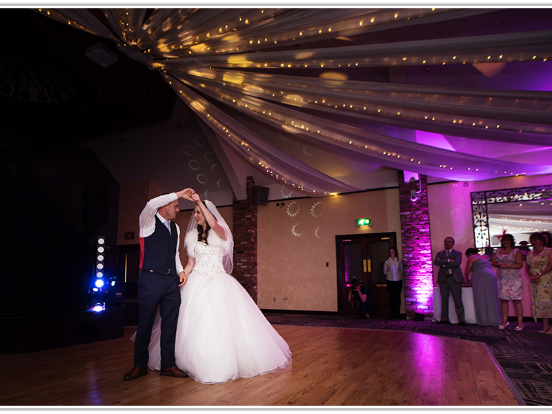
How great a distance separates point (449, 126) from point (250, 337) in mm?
2694

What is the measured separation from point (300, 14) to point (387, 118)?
1478 millimetres

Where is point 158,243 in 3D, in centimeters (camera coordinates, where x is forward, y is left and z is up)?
(281, 92, -29)

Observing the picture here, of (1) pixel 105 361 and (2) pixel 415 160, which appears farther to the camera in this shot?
(2) pixel 415 160

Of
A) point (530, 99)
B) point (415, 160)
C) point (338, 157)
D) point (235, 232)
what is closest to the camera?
point (530, 99)

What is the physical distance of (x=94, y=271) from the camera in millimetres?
6465

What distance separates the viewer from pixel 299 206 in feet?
28.9

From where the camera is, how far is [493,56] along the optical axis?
8.17ft

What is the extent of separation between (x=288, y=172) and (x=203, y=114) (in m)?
1.81

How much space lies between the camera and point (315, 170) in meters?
5.67

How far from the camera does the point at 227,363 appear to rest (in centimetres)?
260

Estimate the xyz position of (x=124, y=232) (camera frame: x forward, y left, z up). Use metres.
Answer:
(10.81, 4.54, -0.76)

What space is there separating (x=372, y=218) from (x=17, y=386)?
670 centimetres

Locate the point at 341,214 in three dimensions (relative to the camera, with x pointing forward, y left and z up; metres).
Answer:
(8.27, -1.54, -0.19)

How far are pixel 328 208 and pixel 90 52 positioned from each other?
557 centimetres

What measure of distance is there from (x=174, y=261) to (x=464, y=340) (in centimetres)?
367

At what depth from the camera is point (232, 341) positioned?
107 inches

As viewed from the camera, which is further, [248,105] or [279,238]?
[279,238]

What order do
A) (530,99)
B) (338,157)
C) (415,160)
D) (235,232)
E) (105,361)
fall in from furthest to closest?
(235,232) > (338,157) > (415,160) > (105,361) > (530,99)

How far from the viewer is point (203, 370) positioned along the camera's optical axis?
2.57 metres

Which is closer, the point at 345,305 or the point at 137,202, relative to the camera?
the point at 345,305

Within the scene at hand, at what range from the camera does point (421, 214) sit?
6.98 meters

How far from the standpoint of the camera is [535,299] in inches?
194
